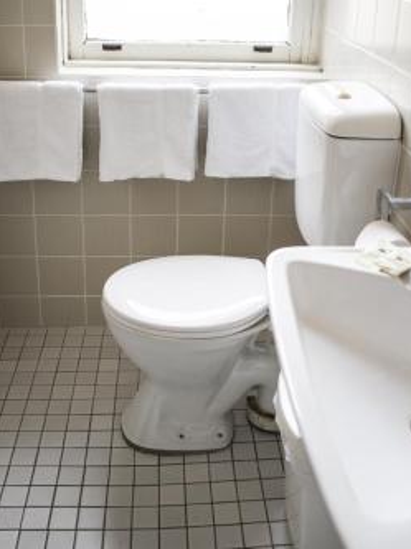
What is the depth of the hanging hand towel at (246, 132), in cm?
220.7
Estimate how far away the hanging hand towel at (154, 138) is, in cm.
217.2
